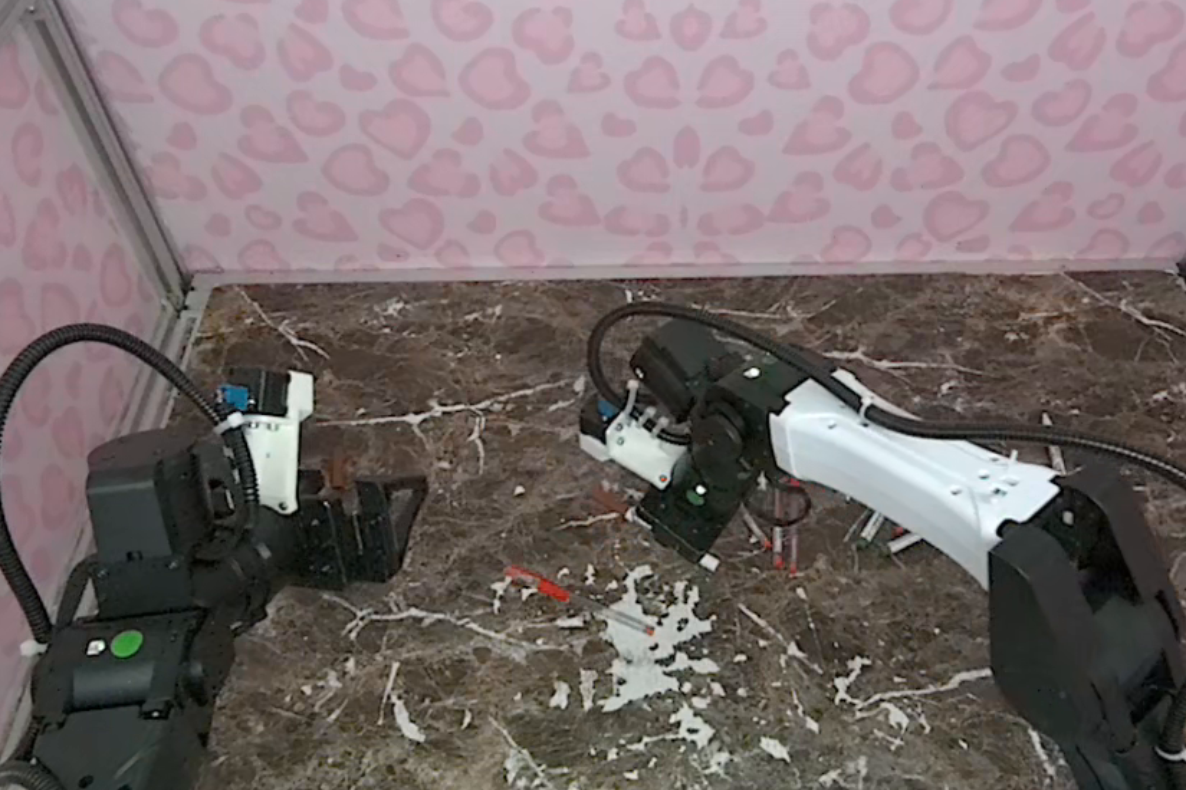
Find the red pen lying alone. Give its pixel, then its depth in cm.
(516, 572), 98.7 cm
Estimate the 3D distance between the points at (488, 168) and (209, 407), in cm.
57.2
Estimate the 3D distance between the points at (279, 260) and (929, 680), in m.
0.847
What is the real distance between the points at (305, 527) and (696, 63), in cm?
61.7
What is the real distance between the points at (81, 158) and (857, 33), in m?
0.788
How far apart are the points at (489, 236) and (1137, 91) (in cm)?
70.5
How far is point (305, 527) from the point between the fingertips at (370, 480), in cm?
10.4
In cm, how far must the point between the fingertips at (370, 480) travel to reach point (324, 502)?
11.2
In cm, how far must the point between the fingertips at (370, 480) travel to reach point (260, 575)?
14.4
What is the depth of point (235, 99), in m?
1.095
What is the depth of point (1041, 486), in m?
0.584
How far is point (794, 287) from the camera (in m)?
1.222
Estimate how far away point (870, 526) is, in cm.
101.3
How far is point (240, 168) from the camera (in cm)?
115.7
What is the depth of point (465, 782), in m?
0.870
